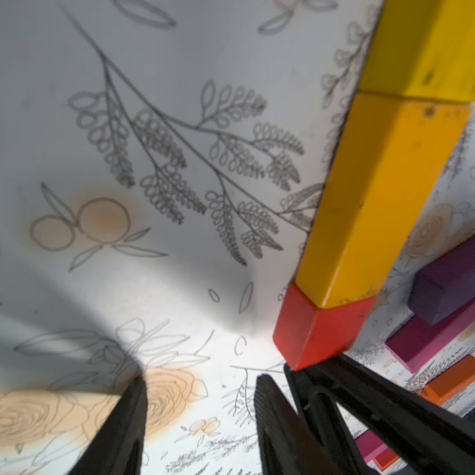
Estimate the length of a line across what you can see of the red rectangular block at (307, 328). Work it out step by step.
Real span: about 3.2 cm
Endpoints: (276, 323), (356, 337)
Span in pixels = sqrt((356 - 276)^2 + (337 - 323)^2) = 81 px
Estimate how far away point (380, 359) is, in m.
0.181
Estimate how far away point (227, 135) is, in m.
0.063
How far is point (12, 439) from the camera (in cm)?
8.4
